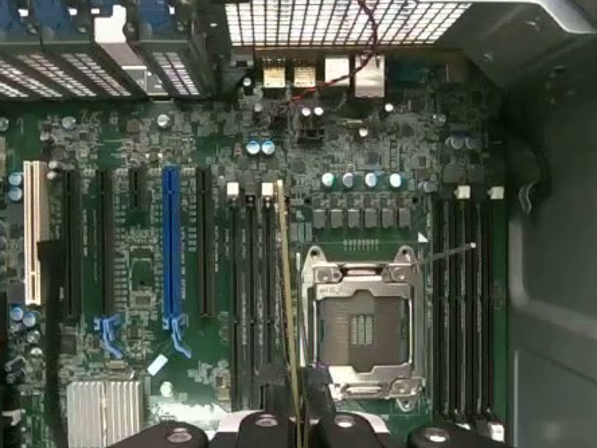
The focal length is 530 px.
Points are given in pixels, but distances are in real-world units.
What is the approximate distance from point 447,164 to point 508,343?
0.118 meters

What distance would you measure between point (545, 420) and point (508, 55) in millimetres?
199

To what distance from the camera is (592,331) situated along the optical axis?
259 mm

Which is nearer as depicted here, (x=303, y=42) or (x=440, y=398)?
(x=303, y=42)

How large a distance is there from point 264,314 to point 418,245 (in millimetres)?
105

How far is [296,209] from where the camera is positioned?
1.083ft

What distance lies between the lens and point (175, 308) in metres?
0.316

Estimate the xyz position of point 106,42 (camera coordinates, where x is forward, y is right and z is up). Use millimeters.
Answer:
(219, -81, 77)

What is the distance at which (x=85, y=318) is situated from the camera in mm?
324

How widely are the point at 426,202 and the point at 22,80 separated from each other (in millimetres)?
242

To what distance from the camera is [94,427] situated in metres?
0.314

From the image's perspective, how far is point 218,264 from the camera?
327 mm

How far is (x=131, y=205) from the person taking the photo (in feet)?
1.042

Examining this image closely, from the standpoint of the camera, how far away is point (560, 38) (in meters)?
0.212

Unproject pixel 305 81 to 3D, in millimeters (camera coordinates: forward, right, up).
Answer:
(314, 4, 85)

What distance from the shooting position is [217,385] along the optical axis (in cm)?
32.8

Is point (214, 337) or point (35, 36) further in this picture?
point (214, 337)

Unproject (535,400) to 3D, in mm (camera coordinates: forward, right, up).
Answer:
(313, 137, -102)

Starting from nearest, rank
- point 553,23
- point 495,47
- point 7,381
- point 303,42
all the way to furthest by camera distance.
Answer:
point 553,23 < point 495,47 < point 303,42 < point 7,381

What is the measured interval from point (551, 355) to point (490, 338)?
0.149 feet

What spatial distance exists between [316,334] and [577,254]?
0.493 ft

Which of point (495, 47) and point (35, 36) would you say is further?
point (495, 47)

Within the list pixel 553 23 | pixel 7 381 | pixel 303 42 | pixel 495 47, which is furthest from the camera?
pixel 7 381
